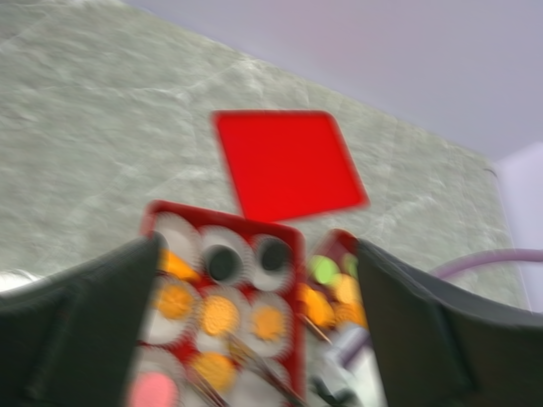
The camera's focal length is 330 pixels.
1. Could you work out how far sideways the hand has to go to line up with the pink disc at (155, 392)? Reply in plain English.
About 11.5 centimetres left.
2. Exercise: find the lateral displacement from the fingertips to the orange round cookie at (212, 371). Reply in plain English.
Probably 6.0 centimetres left.
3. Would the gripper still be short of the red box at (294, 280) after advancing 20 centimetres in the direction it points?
Nope
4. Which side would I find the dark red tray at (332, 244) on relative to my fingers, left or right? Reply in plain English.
Hmm, right.
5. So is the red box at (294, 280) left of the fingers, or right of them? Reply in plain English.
Pretty sure it's right.
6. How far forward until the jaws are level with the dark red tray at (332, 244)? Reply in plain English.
21.6 centimetres along the approach axis.
